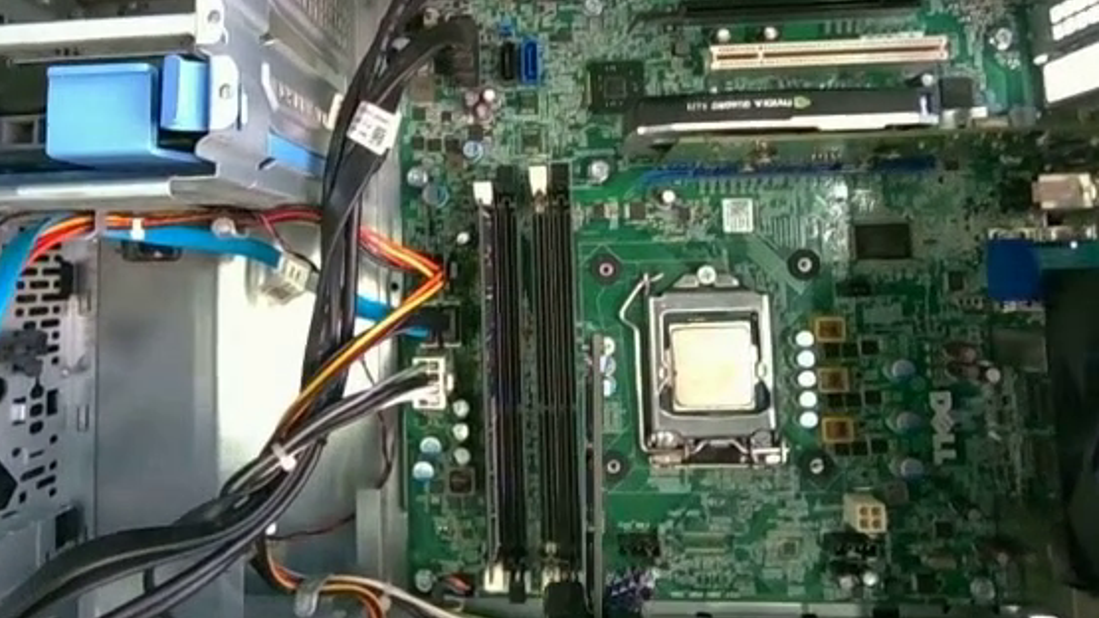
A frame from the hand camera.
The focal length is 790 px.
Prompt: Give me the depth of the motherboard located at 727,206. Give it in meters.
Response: About 0.31 meters

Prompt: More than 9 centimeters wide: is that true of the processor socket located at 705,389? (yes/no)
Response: No

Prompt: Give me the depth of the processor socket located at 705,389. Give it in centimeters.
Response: About 30 centimeters

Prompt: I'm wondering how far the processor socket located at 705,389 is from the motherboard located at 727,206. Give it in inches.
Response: About 3 inches

